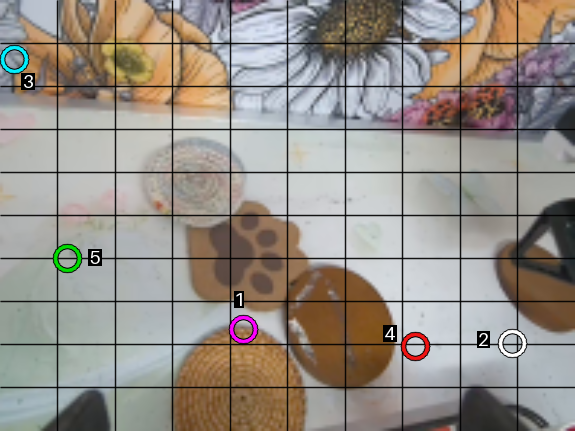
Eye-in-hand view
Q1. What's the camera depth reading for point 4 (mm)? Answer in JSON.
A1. {"answer_mm": 390}

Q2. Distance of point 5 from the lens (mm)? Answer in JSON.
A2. {"answer_mm": 348}

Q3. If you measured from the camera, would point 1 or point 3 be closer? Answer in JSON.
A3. {"answer": "point 1"}

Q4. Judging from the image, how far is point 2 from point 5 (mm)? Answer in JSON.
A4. {"answer_mm": 459}

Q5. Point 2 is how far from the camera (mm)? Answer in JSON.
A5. {"answer_mm": 419}

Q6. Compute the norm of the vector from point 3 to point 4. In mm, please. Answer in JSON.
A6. {"answer_mm": 536}

